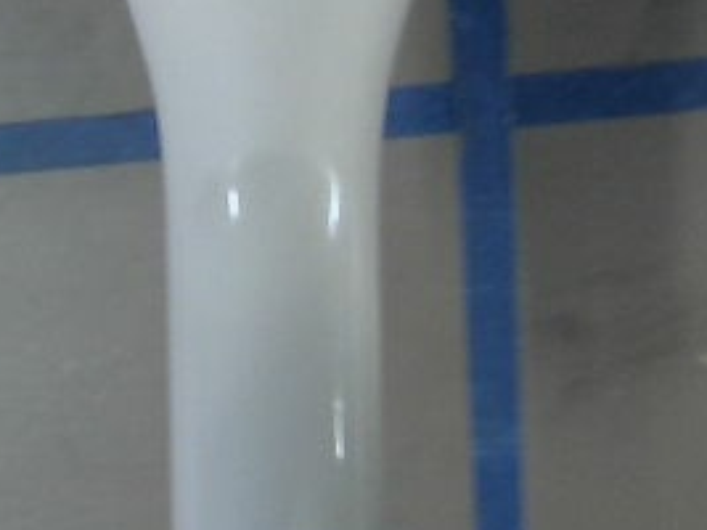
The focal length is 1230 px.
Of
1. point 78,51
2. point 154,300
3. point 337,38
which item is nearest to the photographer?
point 337,38

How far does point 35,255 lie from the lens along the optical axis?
23.3 centimetres

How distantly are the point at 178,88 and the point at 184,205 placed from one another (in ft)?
0.041

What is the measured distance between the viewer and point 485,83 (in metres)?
0.224

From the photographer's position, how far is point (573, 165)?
0.232 metres

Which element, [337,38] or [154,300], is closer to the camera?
[337,38]

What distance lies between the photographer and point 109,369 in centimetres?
24.5

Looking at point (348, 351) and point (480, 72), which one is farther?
point (480, 72)

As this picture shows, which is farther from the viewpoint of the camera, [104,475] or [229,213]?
[104,475]

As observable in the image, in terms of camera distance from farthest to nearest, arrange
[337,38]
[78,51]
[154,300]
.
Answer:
[154,300] > [78,51] > [337,38]

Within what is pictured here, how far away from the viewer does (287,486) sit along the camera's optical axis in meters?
0.132

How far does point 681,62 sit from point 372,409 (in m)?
0.117

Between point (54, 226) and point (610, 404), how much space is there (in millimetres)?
115

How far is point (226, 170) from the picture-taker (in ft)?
0.417

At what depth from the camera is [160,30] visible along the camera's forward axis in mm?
127

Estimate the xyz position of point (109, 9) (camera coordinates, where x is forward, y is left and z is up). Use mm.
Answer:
(213, 43, 45)

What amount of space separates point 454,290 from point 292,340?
11.5 cm

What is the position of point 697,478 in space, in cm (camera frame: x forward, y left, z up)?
(26.4, -6.8, -4.3)

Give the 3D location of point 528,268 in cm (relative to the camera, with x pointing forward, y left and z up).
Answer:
(24.1, -3.3, -0.1)

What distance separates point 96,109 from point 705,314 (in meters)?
0.122

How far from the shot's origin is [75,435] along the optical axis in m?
0.251

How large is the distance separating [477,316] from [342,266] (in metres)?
0.117

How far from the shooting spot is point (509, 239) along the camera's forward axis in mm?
238
